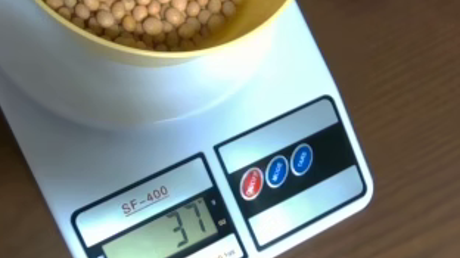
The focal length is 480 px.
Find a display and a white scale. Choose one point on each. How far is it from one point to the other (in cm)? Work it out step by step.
Display: pixel (182, 226), depth ≈ 22.6 cm
White scale: pixel (187, 189), depth ≈ 22.5 cm
Difference in the image plane ≈ 1.8 cm
Depth difference = 22.6 - 22.5 = 0.1 cm
Distance = sqrt(difference in the image plane^2 + depth difference^2) = sqrt(1.8^2 + 0.1^2) = 1.8 cm
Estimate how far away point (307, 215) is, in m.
0.240
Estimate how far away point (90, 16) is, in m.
0.196
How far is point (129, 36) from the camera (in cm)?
19.8
